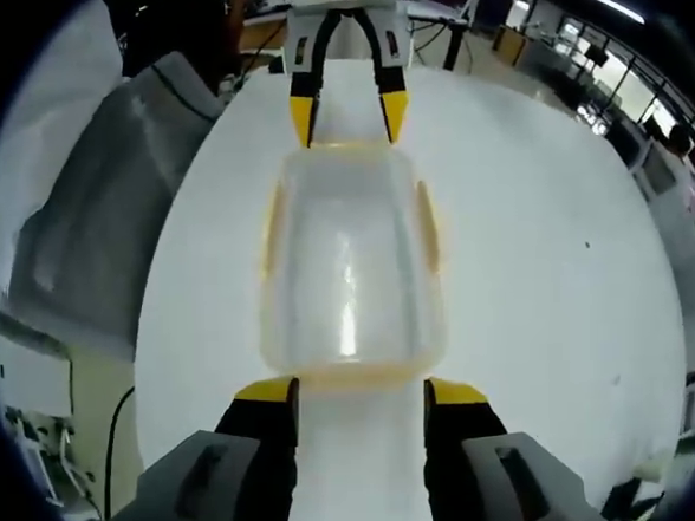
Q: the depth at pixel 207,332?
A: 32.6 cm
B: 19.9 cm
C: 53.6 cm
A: B: 19.9 cm
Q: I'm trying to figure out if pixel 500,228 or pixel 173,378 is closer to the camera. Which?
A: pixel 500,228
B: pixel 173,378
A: B: pixel 173,378
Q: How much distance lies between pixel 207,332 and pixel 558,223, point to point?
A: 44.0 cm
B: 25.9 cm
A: A: 44.0 cm
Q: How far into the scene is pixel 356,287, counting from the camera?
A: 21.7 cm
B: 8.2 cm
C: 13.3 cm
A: A: 21.7 cm
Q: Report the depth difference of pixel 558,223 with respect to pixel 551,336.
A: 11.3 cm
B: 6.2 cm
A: B: 6.2 cm
